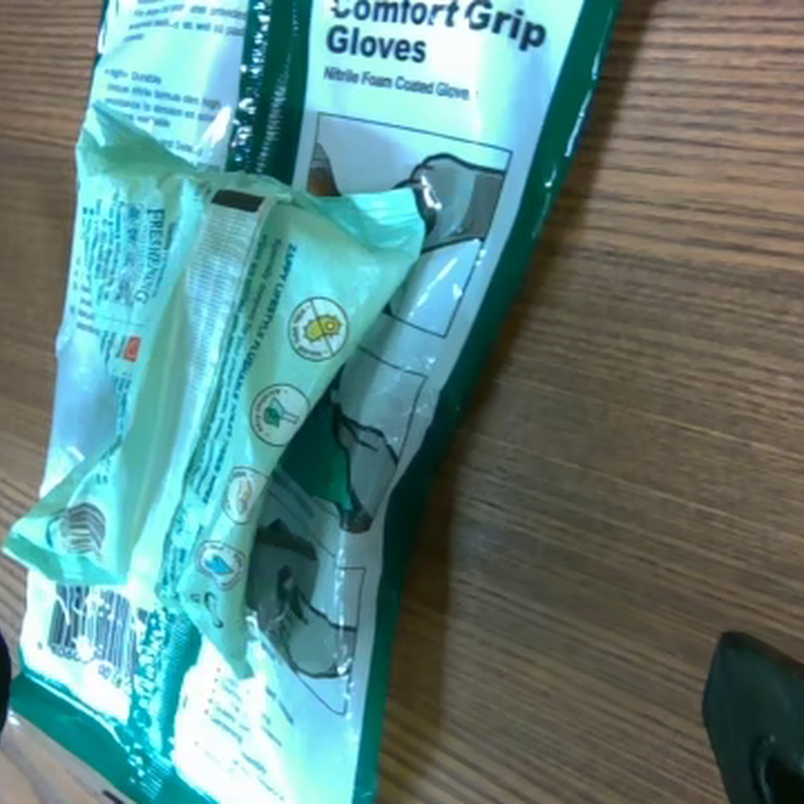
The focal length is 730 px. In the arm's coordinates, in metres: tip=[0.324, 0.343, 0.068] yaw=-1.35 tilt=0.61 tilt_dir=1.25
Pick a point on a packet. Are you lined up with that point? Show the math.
Packet: at (396, 92)
Where the gripper would land if it went straight down: (540, 518)
Gap right in the picture ~ -0.029 m
Gap up in the picture ~ 0.091 m
Picture right, in the arm's axes = (cos(yaw), sin(yaw)) = (cos(-1.35), sin(-1.35)) = (0.219, -0.976)
Picture up, in the arm's axes = (-sin(yaw), cos(yaw)) = (0.976, 0.219)
Move = gap right * picture right + gap up * picture up = -0.029 * (0.219, -0.976) + 0.091 * (0.976, 0.219) = (0.082, 0.048) m
Target = tip + move = (0.324, 0.343) + (0.082, 0.048) = (0.406, 0.391) m
Length of the move = sqrt(0.082**2 + 0.048**2) = 0.095 m
Lined up (within 0.02 m)? 0.095 >= 0.02, so no
